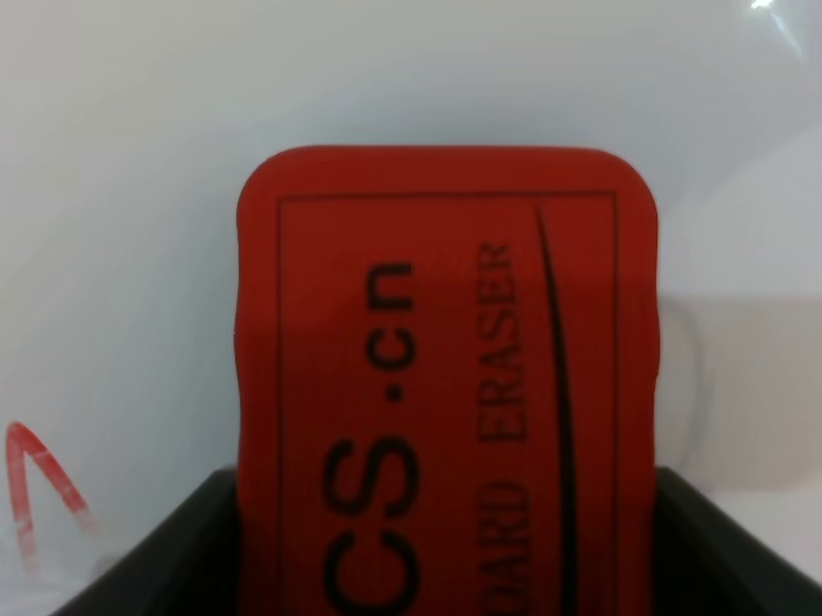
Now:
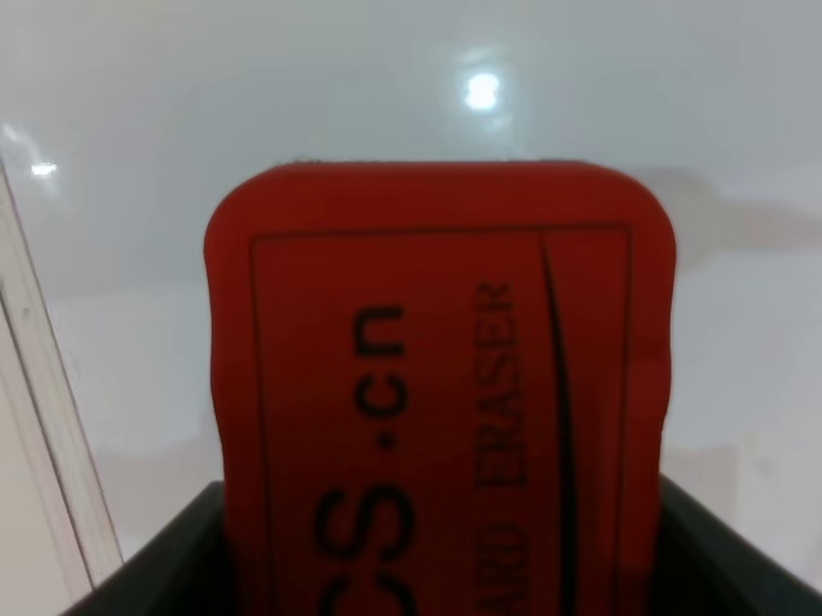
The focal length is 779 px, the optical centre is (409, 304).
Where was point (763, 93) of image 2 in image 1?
out of view
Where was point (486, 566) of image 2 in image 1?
moved
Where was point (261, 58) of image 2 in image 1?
out of view
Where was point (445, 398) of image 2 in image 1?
moved
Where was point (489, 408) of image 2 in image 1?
moved
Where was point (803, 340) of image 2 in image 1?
out of view
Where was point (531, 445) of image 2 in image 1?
moved
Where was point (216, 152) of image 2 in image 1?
out of view
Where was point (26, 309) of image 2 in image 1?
out of view
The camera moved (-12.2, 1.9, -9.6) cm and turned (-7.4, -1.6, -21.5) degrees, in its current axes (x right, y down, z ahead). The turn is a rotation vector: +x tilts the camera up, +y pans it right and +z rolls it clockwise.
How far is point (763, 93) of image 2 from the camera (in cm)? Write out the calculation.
Same point in image 1: out of view, so can't triangulate
Depth by eye ≈ 18.1 cm
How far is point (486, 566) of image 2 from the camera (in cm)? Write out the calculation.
Same point in image 1: it moved, so can't triangulate
Depth by eye ≈ 8.8 cm
